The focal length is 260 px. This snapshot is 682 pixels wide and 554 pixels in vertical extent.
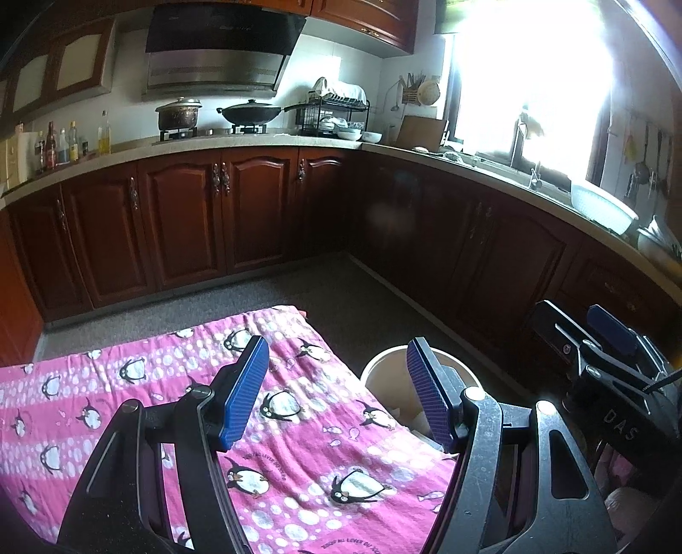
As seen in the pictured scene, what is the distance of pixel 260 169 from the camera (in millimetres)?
1174

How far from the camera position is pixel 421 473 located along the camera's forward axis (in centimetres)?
21.8

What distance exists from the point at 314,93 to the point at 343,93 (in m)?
0.20

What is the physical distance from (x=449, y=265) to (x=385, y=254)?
1.429 ft

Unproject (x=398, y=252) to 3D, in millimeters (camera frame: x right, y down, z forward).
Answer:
(330, -146, 1406)

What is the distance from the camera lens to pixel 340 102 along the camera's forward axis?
60.28 inches

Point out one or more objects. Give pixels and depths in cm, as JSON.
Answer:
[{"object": "pink penguin cloth", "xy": [298, 426], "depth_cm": 28.9}]

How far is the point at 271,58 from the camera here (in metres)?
1.20

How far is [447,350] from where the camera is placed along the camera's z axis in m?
1.17

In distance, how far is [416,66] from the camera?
146.0 cm

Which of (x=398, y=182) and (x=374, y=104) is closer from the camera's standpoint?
(x=398, y=182)

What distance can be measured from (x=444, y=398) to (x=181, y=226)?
129.8cm

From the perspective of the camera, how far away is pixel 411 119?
5.448 feet

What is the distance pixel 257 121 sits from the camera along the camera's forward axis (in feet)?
3.98

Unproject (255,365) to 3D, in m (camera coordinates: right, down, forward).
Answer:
(-0.035, 0.036, 0.103)

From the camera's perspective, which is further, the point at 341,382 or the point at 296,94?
the point at 296,94

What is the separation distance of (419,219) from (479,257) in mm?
364

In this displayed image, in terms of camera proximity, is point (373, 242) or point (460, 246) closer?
point (460, 246)
